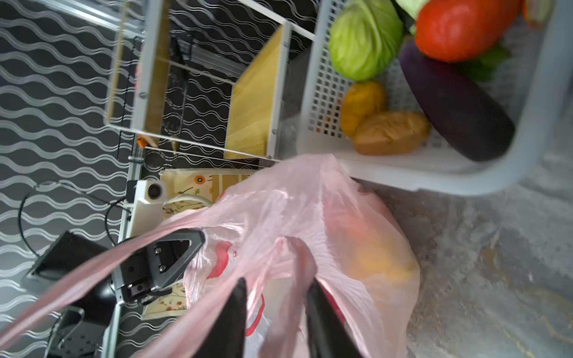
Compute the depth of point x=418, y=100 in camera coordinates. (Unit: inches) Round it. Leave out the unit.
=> 9
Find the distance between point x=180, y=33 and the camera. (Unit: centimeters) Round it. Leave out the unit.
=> 61
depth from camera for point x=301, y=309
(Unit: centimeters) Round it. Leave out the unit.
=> 9
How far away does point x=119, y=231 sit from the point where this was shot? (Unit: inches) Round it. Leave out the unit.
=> 24
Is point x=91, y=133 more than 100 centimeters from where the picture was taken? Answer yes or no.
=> no
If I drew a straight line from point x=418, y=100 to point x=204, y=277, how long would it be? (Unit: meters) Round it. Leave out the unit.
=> 0.32
